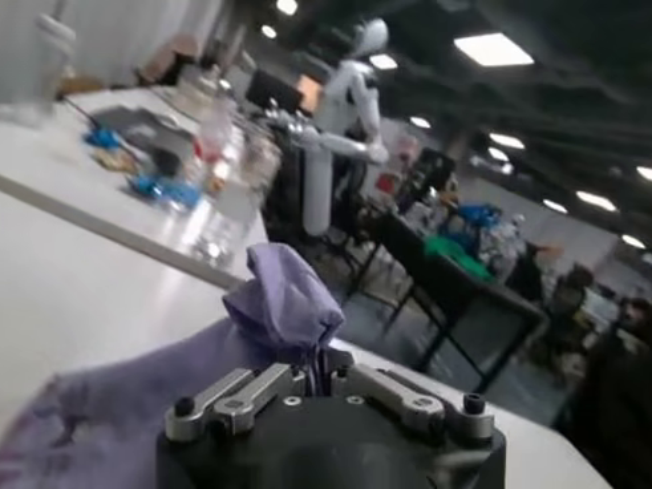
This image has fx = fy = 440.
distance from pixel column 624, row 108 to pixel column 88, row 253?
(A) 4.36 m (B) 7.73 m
B
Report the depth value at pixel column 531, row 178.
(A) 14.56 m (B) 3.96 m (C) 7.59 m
C
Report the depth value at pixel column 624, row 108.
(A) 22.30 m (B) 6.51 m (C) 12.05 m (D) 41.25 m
B
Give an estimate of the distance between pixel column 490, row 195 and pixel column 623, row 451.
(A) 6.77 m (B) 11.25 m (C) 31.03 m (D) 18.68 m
A
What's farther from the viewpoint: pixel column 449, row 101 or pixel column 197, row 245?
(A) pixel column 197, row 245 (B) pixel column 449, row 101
B
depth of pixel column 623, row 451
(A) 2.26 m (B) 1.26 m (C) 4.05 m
B
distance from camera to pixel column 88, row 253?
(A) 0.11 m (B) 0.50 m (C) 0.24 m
B
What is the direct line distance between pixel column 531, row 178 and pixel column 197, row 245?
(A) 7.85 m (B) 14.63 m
A
